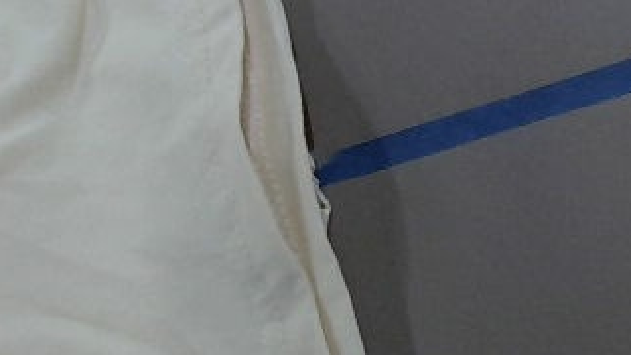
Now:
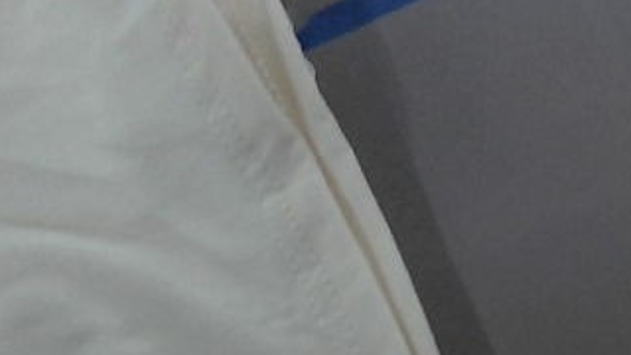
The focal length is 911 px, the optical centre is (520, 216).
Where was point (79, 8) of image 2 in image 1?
[130, 120]
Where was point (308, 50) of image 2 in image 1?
[327, 187]
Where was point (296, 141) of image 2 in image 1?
[300, 278]
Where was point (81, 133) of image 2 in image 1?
[115, 237]
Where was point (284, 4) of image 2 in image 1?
[311, 144]
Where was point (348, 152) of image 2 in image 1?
[344, 296]
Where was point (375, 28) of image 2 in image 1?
[390, 175]
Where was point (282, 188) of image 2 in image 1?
[282, 320]
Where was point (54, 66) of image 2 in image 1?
[101, 169]
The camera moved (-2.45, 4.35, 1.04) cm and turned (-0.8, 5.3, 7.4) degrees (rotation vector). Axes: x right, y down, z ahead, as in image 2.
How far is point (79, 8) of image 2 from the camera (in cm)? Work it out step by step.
Same point in image 1: (130, 120)
Lens distortion: small
Without the rotation = (130, 120) rotated by (0.8, -5.3, -7.4) degrees = (15, 162)
Disparity in y = 162 - 8 = 154 px
Pixels from centre = 162 - 216 = -54 px
Depth = (focal length · move down - pixels from centre · move ahead) / disparity = (911 · 4.35 - (-54) · 1.04) / 154 = (3962.85 - (-56.16)) / 154 = 4019.01 / 154 = 26.1 cm
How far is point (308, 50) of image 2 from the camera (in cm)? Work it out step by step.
Same point in image 1: (327, 187)
Lens distortion: small
Without the rotation = (327, 187) rotated by (0.8, -5.3, -7.4) degrees = (234, 205)
Disparity in y = 205 - 50 = 155 px
Pixels from centre = 205 - 216 = -11 px
Depth = (focal length · move down - pixels from centre · move ahead) / disparity = (911 · 4.35 - (-11) · 1.04) / 155 = (3962.85 - (-11.44)) / 155 = 3974.29 / 155 = 25.6 cm
